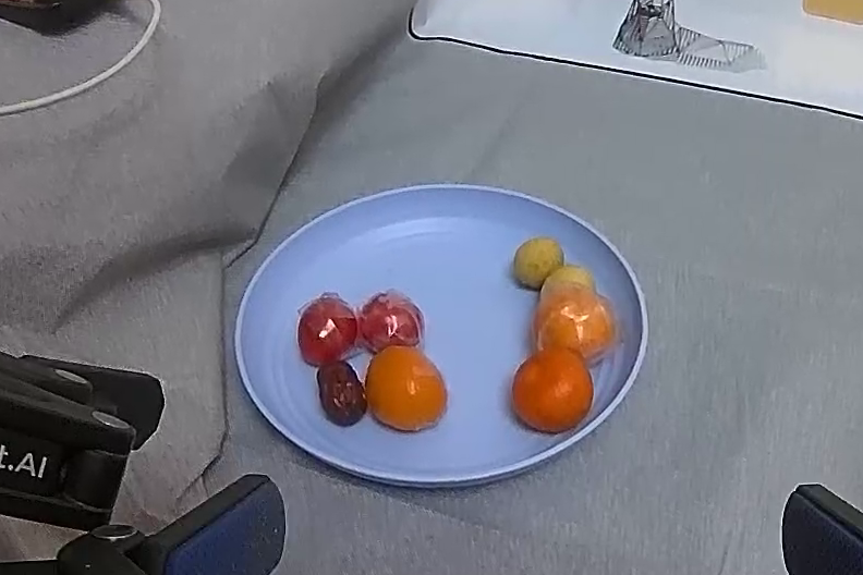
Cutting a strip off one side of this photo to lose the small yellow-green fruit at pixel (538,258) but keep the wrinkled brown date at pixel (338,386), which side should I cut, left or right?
right
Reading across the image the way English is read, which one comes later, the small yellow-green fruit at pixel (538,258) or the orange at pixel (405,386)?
the small yellow-green fruit
